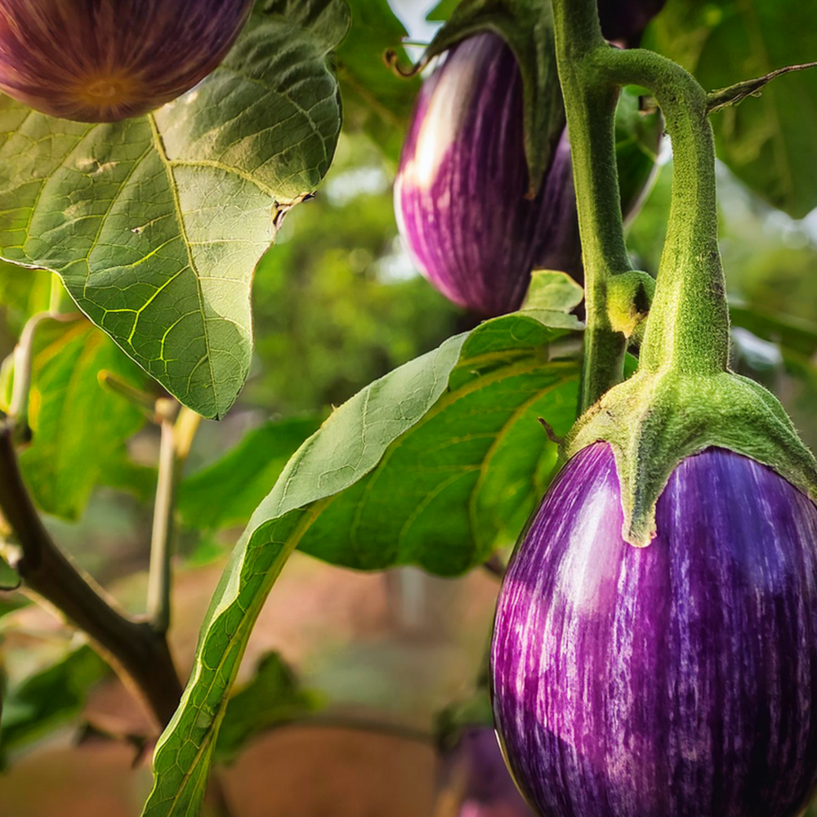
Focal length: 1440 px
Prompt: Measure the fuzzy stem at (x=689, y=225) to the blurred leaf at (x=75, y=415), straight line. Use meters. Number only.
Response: 0.280

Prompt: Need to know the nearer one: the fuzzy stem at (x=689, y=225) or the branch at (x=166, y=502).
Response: fuzzy stem

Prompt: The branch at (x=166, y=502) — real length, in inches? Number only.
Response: 3.2

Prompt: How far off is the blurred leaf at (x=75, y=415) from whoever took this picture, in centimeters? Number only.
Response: 52.6

